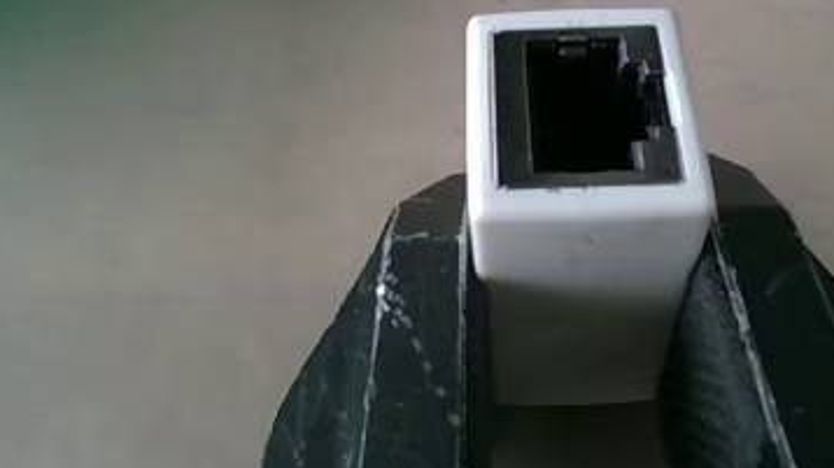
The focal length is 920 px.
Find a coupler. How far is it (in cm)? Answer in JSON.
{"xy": [576, 194], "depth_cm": 7.0}
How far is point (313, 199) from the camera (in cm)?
10.5
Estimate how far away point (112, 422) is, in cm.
9.3
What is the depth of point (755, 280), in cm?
6.8
